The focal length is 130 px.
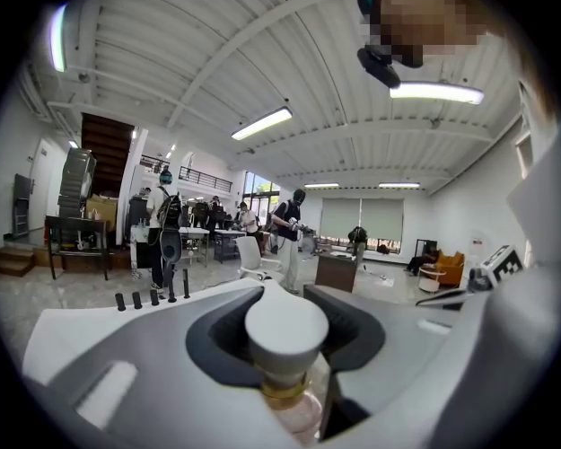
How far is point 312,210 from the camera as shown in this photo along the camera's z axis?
5.427 m

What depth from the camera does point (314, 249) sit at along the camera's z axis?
5501 mm

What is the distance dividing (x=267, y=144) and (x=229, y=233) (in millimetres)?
2288

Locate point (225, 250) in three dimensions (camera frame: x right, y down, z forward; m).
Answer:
(-1.368, 0.645, 3.230)

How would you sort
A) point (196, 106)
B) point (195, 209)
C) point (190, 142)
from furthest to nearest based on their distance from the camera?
point (195, 209) > point (190, 142) > point (196, 106)

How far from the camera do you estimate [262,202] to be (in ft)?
16.809

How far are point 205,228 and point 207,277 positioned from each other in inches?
65.43

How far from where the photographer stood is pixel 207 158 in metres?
4.686

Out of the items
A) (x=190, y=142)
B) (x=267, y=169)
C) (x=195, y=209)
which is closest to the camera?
(x=190, y=142)

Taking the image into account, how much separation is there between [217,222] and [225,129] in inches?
93.95

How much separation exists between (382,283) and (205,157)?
697.3cm

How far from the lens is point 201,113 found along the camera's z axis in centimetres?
161.1

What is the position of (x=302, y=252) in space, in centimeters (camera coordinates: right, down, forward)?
(91.2, 115.5, 541.5)

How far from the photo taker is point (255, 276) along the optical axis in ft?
4.419

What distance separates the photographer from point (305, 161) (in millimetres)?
3392

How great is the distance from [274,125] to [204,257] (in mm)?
3373

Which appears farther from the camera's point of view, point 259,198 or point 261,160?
point 259,198

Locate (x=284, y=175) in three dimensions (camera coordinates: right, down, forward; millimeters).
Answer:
(159, -1737, 4630)

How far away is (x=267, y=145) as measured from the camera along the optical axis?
2.753m

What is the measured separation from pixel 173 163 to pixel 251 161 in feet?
6.904

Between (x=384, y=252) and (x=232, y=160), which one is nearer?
(x=232, y=160)

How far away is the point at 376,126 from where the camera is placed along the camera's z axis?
154.0 cm

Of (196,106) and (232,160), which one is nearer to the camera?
(196,106)
